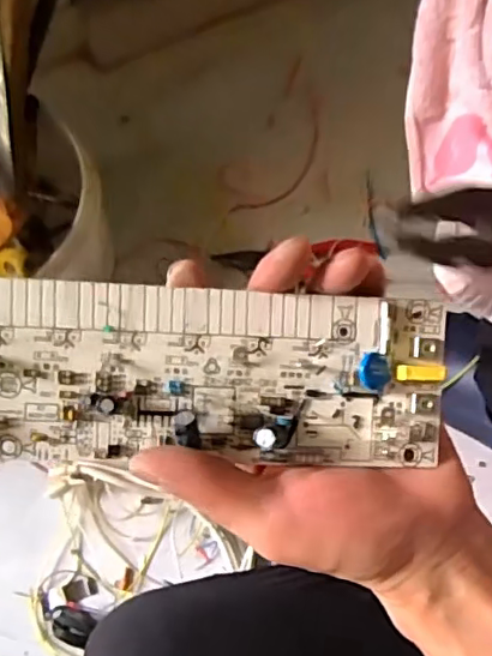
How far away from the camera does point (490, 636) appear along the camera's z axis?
0.871 feet

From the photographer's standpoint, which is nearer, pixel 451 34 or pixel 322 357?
pixel 322 357

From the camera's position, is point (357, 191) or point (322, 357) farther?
point (357, 191)

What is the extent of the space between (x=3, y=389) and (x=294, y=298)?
0.119 metres

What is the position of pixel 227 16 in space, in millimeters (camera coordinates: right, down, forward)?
(-21, -382, 930)

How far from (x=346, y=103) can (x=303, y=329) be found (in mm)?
688

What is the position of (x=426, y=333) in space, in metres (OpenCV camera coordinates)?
(0.075, 0.003, 0.288)

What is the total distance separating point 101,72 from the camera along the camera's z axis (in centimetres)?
92.3

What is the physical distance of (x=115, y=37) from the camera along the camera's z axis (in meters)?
0.911

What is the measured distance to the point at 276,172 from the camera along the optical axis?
0.881 meters

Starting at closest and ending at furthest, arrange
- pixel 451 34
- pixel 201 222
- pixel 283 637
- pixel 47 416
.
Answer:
pixel 47 416 < pixel 283 637 < pixel 451 34 < pixel 201 222

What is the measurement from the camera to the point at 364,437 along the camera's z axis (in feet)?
0.931

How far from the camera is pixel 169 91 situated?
2.907 feet

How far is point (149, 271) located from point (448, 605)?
0.616 meters

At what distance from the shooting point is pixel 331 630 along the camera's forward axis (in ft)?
1.039

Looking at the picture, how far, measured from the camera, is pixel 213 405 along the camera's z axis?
11.00 inches

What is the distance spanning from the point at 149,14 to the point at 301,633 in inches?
31.30

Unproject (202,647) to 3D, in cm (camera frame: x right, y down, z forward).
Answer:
(-2.0, 14.4, 29.9)

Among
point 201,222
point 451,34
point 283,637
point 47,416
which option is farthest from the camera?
point 201,222

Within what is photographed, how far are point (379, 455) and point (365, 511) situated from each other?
0.032 meters

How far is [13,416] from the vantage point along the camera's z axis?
0.894 feet

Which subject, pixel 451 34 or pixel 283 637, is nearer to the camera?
pixel 283 637

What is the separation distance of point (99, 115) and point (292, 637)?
735 mm
